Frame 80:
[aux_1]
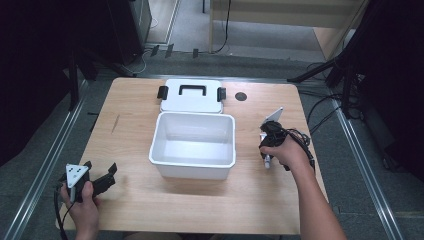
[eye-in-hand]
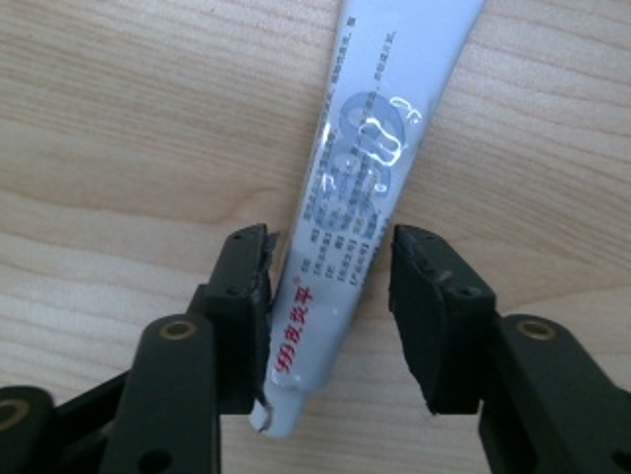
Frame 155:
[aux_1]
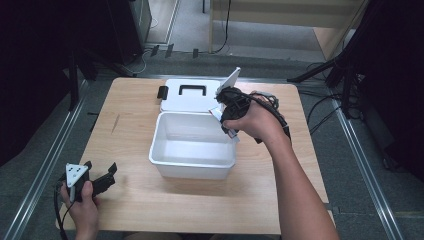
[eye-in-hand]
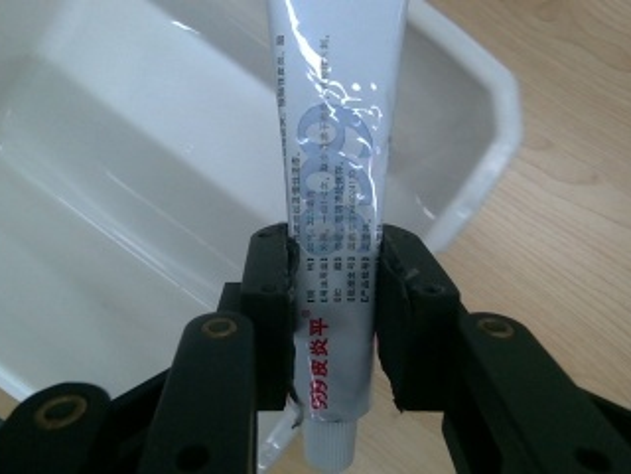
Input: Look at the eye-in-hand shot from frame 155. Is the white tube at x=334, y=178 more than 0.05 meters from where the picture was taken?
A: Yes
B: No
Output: A: Yes
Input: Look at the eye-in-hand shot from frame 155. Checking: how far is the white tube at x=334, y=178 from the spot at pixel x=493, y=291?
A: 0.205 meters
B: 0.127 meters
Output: A: 0.205 meters
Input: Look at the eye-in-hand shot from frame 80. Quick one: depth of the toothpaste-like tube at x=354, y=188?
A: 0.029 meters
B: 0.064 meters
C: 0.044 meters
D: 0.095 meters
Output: D: 0.095 meters
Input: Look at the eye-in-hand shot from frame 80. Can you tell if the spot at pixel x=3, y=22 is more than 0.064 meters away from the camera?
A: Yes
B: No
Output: A: Yes
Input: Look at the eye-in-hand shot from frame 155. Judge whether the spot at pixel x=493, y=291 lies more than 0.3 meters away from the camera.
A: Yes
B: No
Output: B: No
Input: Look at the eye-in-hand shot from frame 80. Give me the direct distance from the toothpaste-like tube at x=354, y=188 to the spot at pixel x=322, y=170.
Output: 0.008 meters
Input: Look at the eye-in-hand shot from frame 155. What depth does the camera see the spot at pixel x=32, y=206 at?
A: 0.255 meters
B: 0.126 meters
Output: A: 0.255 meters
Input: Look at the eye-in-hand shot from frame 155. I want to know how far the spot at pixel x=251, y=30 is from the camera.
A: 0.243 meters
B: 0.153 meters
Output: A: 0.243 meters
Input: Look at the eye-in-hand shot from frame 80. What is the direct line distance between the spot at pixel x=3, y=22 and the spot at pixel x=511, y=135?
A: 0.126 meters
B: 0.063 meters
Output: A: 0.126 meters
